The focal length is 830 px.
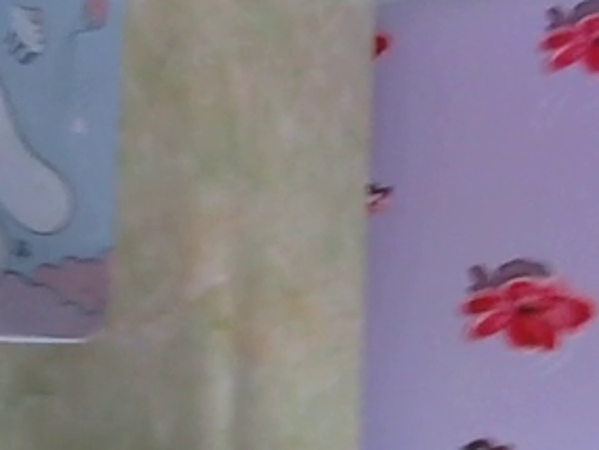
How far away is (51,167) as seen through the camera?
8.61 inches

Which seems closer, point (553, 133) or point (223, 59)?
point (223, 59)

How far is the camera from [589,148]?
2.532ft

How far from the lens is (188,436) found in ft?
1.404

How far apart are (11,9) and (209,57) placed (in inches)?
10.81

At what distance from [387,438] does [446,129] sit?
12.10 inches

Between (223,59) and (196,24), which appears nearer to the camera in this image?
(196,24)

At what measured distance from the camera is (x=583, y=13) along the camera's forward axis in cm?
81.1

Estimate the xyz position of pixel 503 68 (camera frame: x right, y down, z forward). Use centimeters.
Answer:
(20.5, -15.8, 82.5)

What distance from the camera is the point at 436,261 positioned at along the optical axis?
793 mm

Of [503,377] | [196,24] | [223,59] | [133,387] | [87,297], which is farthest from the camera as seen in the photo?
[503,377]

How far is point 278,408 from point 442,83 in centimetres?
43.5

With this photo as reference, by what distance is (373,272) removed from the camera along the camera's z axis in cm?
81.0

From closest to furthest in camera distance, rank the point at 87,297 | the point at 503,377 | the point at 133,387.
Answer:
the point at 87,297, the point at 133,387, the point at 503,377

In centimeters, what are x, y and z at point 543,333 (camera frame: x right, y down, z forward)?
(21.9, 9.7, 73.9)

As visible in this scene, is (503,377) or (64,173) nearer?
(64,173)

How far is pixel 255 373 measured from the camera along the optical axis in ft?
1.676

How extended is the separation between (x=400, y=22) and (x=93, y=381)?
0.629 meters

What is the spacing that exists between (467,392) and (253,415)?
12.03 inches

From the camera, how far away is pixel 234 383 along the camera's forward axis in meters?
0.481

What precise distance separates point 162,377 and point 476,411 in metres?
0.411

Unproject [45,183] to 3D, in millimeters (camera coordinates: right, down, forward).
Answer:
(-66, -11, 216)

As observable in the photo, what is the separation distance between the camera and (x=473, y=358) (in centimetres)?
75.4
